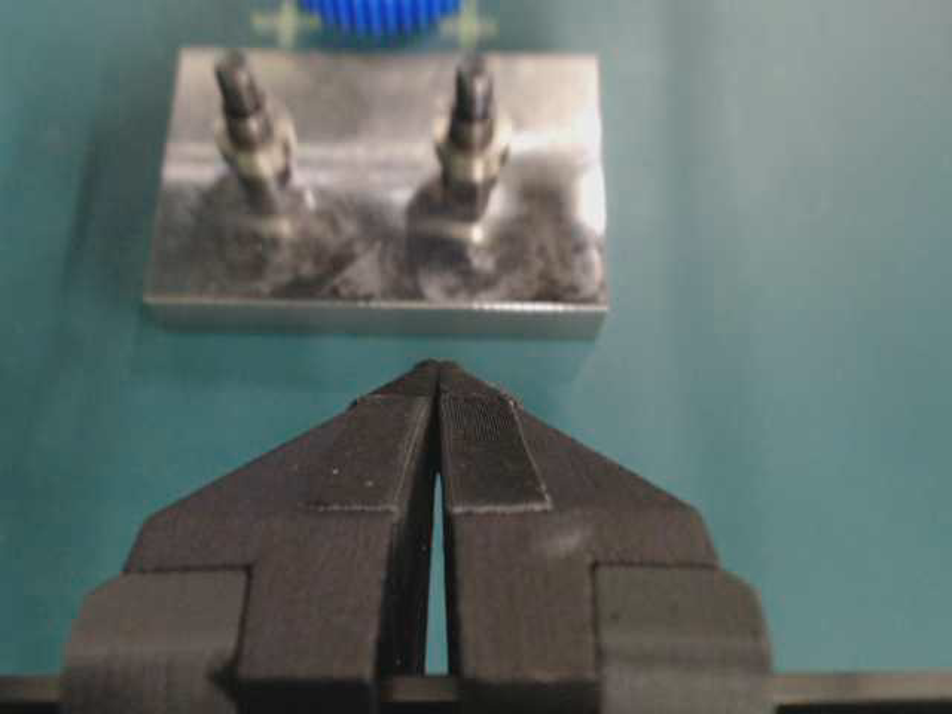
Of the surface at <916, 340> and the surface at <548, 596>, the surface at <916, 340> is lower.
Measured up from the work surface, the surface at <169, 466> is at 0.000 m.
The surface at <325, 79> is 0.023 m above the work surface.
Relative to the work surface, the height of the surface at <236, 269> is 0.024 m.
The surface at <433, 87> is 0.023 m above the work surface.
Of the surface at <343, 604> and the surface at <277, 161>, the surface at <343, 604> is higher.
